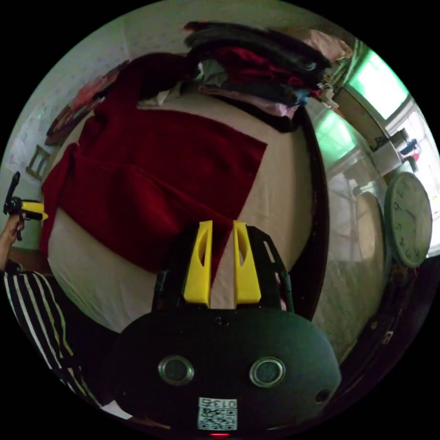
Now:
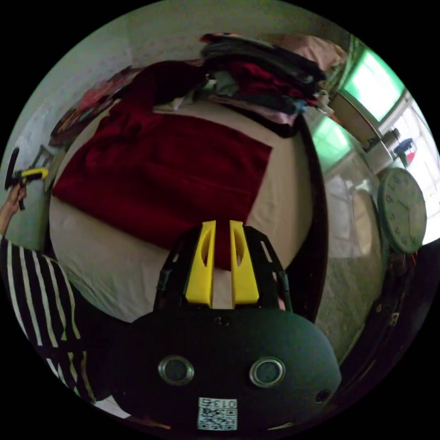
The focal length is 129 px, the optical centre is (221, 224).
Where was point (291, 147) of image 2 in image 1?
[290, 143]
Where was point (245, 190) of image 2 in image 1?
[231, 196]
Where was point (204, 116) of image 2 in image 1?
[192, 110]
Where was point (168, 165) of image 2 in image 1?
[147, 168]
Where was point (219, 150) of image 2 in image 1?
[203, 148]
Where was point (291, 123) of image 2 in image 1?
[291, 116]
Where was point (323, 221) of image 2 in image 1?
[322, 234]
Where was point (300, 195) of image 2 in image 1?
[298, 200]
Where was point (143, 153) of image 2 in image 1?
[123, 155]
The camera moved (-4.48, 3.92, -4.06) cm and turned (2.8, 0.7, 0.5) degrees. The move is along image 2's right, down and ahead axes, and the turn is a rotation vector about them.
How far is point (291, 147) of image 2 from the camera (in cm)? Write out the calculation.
Match in image 1: (290, 143)
Lens distortion: too large to triangulate
Depth ≈ 40.2 cm
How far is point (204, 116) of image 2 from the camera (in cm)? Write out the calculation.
Match in image 1: (192, 110)
Lens distortion: too large to triangulate
Depth ≈ 40.9 cm
